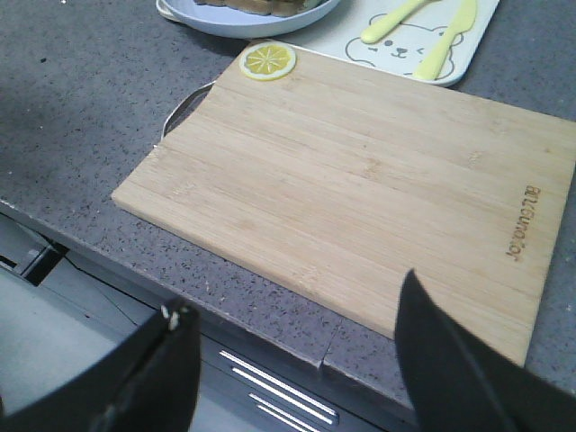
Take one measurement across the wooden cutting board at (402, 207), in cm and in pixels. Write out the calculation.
Real size ≈ 32.5 cm
Opposite edges: (161, 143), (552, 248)
Apparent size = sqrt((552 - 161)^2 + (248 - 143)^2) = 405 px
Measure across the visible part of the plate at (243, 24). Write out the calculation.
Real size ≈ 15.9 cm
Opposite edges: (176, 19), (319, 19)
Apparent size = 319 - 176 = 143 px
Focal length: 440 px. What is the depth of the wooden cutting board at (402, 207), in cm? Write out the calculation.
Distance from the camera = focal length * real size / apparent size = 440 * 32.5 / 405 = 35.3 cm
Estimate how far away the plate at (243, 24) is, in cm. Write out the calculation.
Distance from the camera = focal length * real size / apparent size = 440 * 15.9 / 143 = 48.9 cm
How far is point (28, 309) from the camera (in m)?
1.28
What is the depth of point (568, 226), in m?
0.34
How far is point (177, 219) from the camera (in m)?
0.36
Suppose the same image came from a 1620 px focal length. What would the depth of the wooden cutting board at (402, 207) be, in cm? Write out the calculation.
Distance from the camera = focal length * real size / apparent size = 1620 * 32.5 / 405 = 130.0 cm
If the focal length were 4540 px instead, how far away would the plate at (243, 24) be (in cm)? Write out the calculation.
Distance from the camera = focal length * real size / apparent size = 4540 * 15.9 / 143 = 504.8 cm
